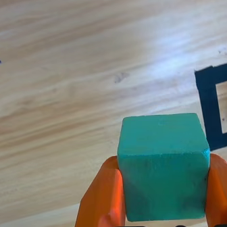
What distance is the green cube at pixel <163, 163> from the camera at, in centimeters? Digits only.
12.5
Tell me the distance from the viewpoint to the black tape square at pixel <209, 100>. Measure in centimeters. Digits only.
30.2
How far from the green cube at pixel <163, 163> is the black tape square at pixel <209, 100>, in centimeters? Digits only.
19.8
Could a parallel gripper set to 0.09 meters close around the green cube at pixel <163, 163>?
yes
